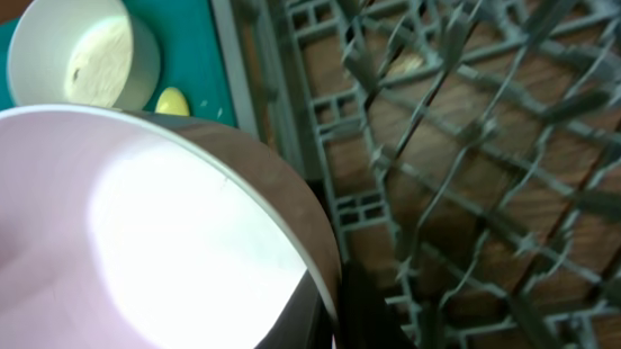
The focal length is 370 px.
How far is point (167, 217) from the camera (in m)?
0.126
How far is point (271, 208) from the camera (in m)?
0.068
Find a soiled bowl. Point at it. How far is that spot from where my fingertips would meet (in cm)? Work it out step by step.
Where the fingertips would meet: pixel (335, 278), depth: about 9.5 cm
Soiled bowl: pixel (83, 60), depth: about 31.9 cm
Ahead = object depth - fingertip depth = 31.9 - 9.5 = 22.4 cm
Right of the fingertips: about -22.2 cm
Down from the fingertips: about -10.9 cm
Distance = sqrt(ahead^2 + right^2 + down^2) = sqrt(22.4^2 + (-22.2)^2 + (-10.9)^2) = 33.4 cm
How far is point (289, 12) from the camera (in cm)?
27.8
